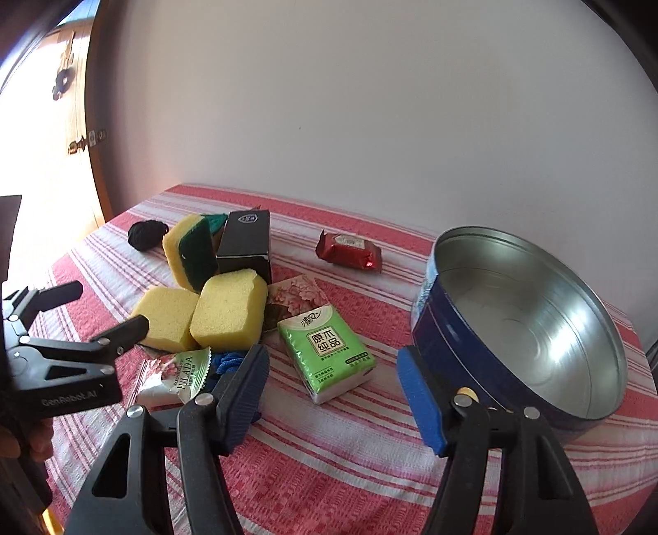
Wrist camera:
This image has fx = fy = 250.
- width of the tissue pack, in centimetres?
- 4.7 cm
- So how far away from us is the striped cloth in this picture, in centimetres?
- 11.4 cm
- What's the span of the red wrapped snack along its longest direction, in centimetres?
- 7.3 cm
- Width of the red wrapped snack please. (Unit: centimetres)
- 3.8 cm
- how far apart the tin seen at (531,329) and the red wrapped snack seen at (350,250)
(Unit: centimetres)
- 23.1 cm
